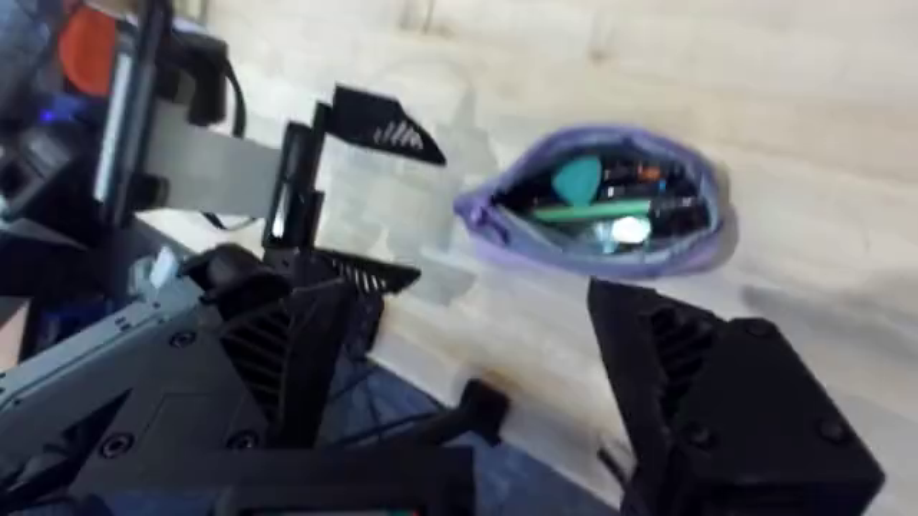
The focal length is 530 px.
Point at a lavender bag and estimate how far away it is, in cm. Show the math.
Position in the image: (502, 230)
Endpoints: (455, 202), (719, 202)
Span in pixels = 719 − 455 = 264 px
Actual span ≈ 19.7 cm
Distance from the camera = focal length × actual span / span in pixels = 530 × 19.7 / 264 = 39.5 cm
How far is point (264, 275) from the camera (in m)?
0.512
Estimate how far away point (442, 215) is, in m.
0.539
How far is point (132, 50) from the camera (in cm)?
28.5
